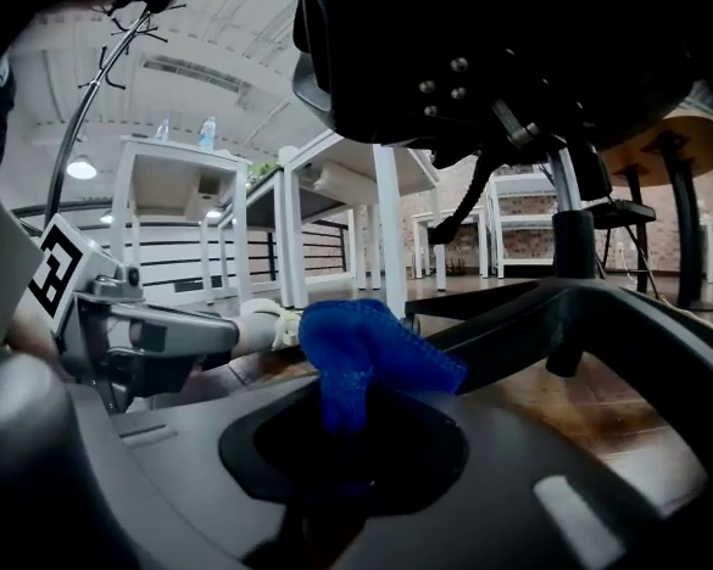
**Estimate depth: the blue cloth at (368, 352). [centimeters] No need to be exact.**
10 centimeters

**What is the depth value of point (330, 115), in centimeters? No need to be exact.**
17 centimeters

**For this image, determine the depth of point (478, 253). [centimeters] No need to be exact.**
218 centimeters

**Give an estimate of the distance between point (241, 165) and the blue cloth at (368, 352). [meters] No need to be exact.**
1.02 meters

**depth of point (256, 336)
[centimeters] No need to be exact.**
30 centimeters

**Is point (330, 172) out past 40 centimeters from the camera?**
yes

